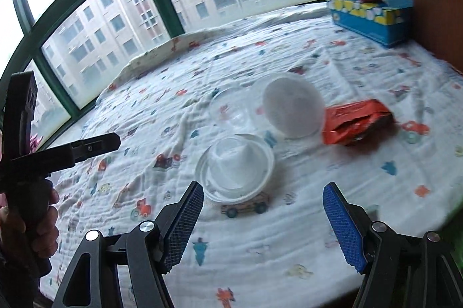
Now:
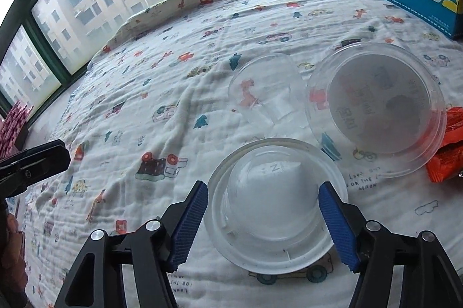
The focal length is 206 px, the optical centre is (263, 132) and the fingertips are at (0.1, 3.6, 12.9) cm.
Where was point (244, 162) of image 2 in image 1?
[214, 147]
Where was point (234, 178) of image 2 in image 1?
[210, 157]
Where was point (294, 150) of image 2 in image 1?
[244, 138]
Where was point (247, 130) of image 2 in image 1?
[223, 135]
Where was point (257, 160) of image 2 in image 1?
[225, 146]
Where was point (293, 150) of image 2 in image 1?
[243, 138]
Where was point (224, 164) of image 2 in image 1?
[207, 151]
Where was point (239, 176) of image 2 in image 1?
[212, 155]
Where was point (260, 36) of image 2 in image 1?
[233, 73]
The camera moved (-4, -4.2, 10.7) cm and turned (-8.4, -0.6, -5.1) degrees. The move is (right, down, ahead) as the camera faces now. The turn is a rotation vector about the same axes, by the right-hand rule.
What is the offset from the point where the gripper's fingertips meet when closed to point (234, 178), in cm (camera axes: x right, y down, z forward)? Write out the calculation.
Same point in image 1: (210, 157)
Lens distortion: small
Corrected for the turn = (210, 157) rotated by (8.4, 0.6, 5.1) degrees = (212, 122)
Shift in y = 122 - 178 = -56 px
Pixels from centre = 122 - 132 = -10 px
Depth = (focal length * move down - pixels from centre * move ahead) / shift = (206 * (-4.2) - (-10) * 10.7) / (-56) = (-865.2 - (-107)) / (-56) = -758.2 / (-56) = 13.5 cm
Right of the camera = (x - centre x) * depth / focal length = (234 - 263) * 13.5 / 206 = -1.9 cm
Down from the camera = (y - centre y) * depth / focal length = (178 - 132) * 13.5 / 206 = 3.0 cm
From the fingertips = (right, down, depth) - fingertips = (-1.9, 3.0, 13.5) - (0.1, 3.6, 12.9) = (-2.0, -0.6, 0.6) cm
Between the fingers? maybe
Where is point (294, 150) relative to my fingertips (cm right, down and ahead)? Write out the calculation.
Same point in image 1: (244, 138)
Lens distortion: small
Corrected for the turn = (244, 138) rotated by (8.4, 0.6, 5.1) degrees = (247, 106)
Shift in x = 247 - 294 = -47 px
Pixels from centre = 247 - 263 = -16 px
Depth = (focal length * move right - pixels from centre * move ahead) / shift = (206 * (-4) - (-16) * 10.7) / (-47) = (-824 - (-171.2)) / (-47) = -652.8 / (-47) = 13.9 cm
Right of the camera = (x - centre x) * depth / focal length = (294 - 263) * 13.9 / 206 = 2.1 cm
Down from the camera = (y - centre y) * depth / focal length = (150 - 132) * 13.9 / 206 = 1.2 cm
From the fingertips = (right, down, depth) - fingertips = (2.1, 1.2, 13.9) - (0.1, 3.6, 12.9) = (2.0, -2.4, 1.0) cm
Between the fingers? no
